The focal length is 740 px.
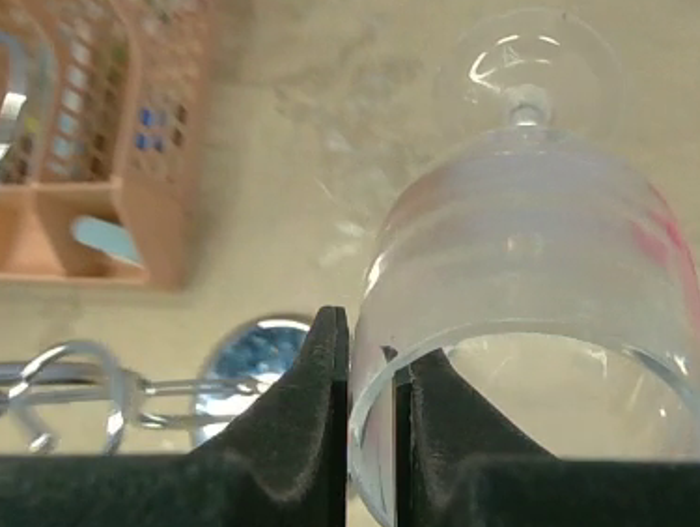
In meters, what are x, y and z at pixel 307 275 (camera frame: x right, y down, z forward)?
(-0.032, 0.009, 0.555)

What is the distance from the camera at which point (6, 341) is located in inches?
25.71

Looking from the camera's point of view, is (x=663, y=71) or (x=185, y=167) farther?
(x=185, y=167)

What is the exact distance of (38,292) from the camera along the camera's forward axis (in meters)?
0.65

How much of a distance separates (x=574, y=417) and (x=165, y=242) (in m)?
0.47

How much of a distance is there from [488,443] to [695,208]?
43.5cm

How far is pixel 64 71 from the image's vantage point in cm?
59.2

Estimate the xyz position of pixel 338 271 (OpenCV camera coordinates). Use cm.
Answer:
(-0.8, 0.6, 54.6)

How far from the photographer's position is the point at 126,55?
2.150 feet

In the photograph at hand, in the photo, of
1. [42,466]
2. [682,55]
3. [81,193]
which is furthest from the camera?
[81,193]

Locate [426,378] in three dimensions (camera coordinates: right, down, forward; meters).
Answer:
(0.011, 0.016, 0.105)

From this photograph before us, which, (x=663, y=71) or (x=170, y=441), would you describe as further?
(x=170, y=441)

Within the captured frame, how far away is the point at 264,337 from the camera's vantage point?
535 mm

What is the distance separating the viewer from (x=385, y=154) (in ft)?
1.82

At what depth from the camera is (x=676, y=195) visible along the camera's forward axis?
467 mm

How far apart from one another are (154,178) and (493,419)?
50.9 cm

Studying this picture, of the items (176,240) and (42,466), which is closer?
(42,466)

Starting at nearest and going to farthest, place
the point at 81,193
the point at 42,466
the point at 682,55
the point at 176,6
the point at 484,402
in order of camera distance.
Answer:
1. the point at 42,466
2. the point at 484,402
3. the point at 682,55
4. the point at 81,193
5. the point at 176,6

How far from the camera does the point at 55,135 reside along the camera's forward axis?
582mm

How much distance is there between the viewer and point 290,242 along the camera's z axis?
1.862 ft

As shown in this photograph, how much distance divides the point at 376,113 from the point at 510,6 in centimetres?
12.9

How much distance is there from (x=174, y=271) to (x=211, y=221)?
5.0cm

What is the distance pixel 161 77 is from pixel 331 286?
0.697 feet
